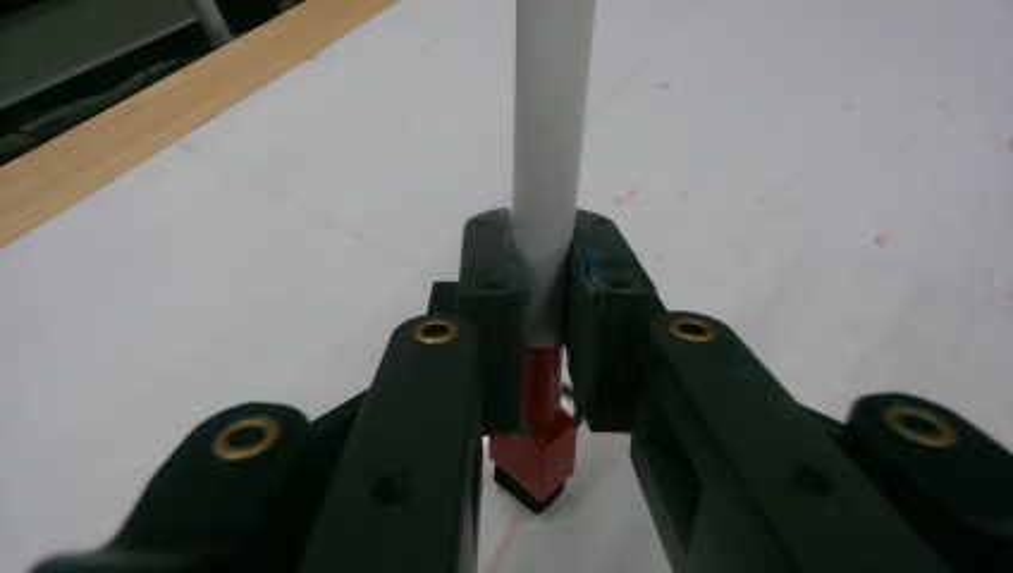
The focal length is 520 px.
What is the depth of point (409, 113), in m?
0.23
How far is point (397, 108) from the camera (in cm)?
23.1
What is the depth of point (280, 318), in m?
0.16
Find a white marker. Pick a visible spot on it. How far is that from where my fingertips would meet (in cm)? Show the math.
Where the fingertips would meet: at (529, 264), depth ≈ 10.8 cm
White marker: at (538, 177), depth ≈ 8.3 cm
Forward = object depth − fingertip depth = 8.3 − 10.8 = -2.5 cm
Right of the fingertips ≈ 0.0 cm
Down from the fingertips ≈ -1.3 cm
Distance = √(forward² + right² + down²) = √((-2.5)² + 0.0² + (-1.3)²) = 2.8 cm
